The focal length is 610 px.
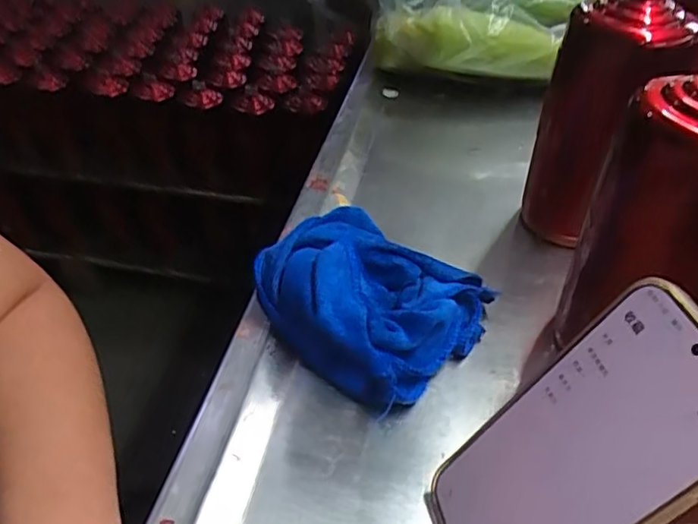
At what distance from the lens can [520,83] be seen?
0.630 metres

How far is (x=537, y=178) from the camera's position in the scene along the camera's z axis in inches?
18.15

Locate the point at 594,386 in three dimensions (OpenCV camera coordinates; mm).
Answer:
(102, 52, 253)

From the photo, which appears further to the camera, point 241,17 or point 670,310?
point 241,17

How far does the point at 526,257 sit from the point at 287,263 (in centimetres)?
19.9

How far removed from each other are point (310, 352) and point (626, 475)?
0.194 meters

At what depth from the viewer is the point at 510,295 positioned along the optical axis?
1.453 feet

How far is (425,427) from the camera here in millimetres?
352

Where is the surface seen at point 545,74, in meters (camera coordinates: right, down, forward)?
(0.202, -0.193, 0.623)

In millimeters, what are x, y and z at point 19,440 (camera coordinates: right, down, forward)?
(-151, 82, 278)

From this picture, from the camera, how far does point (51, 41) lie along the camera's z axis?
44.19 inches

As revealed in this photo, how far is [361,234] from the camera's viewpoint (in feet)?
1.332

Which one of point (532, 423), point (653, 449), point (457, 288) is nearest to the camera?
point (653, 449)

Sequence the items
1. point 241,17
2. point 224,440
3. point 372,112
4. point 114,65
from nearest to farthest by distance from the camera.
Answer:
1. point 224,440
2. point 372,112
3. point 114,65
4. point 241,17

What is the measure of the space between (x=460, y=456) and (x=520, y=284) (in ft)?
0.609

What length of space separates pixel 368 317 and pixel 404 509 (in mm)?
111

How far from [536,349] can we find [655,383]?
0.171 meters

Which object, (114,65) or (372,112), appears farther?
(114,65)

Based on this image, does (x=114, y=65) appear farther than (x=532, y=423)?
Yes

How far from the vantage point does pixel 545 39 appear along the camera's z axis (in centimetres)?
59.5

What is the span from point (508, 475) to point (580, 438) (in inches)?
1.61

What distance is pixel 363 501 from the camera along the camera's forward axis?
31.6 cm

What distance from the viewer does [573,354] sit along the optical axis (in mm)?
262
